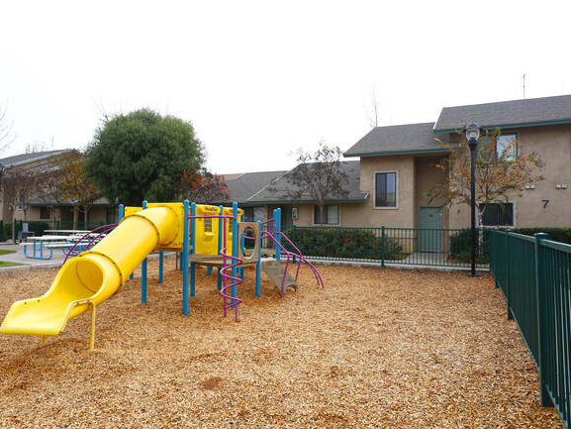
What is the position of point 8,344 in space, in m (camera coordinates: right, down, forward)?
(-3.78, 1.77, 4.91)

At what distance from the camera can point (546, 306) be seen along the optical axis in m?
3.02

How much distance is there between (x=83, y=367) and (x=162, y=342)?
1.13 meters

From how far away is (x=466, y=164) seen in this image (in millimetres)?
14457

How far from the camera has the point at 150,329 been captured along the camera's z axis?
18.6 feet

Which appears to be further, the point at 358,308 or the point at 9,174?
the point at 9,174

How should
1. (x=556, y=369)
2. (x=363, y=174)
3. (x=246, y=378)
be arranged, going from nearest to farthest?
(x=556, y=369), (x=246, y=378), (x=363, y=174)

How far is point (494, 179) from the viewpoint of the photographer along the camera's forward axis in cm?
1405

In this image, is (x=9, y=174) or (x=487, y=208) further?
(x=9, y=174)

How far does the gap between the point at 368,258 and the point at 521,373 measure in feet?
32.7

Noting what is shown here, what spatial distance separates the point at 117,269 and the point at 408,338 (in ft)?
14.0

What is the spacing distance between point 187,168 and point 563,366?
20.4 m

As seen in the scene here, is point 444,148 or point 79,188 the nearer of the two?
point 444,148

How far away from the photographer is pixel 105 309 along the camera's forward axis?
22.2 feet

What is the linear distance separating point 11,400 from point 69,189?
24.9 metres

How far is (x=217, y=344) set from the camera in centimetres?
501

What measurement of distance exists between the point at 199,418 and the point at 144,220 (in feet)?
12.4

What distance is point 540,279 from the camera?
3.15 m

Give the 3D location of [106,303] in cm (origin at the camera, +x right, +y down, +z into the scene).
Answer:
(-357, 177, 719)

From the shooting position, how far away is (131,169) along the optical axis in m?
20.3

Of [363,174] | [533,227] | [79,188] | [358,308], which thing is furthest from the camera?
[79,188]

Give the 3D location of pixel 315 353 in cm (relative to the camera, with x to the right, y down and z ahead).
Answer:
(38, 177, 465)

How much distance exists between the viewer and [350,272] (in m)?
11.8
